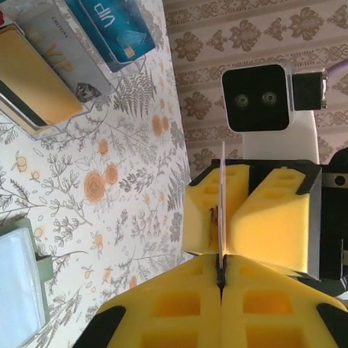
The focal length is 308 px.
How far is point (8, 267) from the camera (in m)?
0.244
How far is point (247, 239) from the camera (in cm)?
12.0
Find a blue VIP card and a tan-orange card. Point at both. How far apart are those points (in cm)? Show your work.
Blue VIP card: at (109, 13), depth ≈ 27.7 cm
Tan-orange card: at (27, 76), depth ≈ 25.1 cm
Difference in the image plane ≈ 8.7 cm
Depth difference = 27.7 - 25.1 = 2.6 cm
Straight-line distance = sqrt(difference in the image plane^2 + depth difference^2) = sqrt(8.7^2 + 2.6^2) = 9.1 cm
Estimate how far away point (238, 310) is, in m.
0.060
